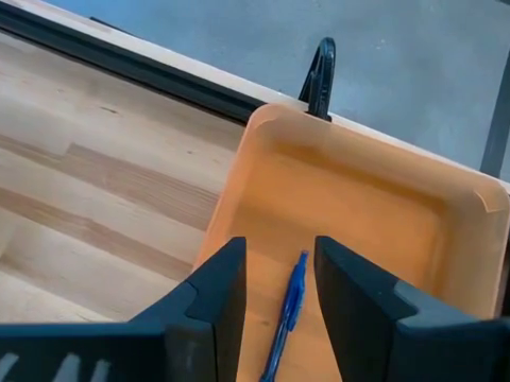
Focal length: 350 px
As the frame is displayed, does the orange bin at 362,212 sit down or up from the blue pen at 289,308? up
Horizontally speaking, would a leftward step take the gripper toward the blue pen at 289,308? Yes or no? No.
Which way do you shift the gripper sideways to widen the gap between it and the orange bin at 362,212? left
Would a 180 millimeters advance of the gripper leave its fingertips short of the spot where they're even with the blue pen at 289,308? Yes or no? No.
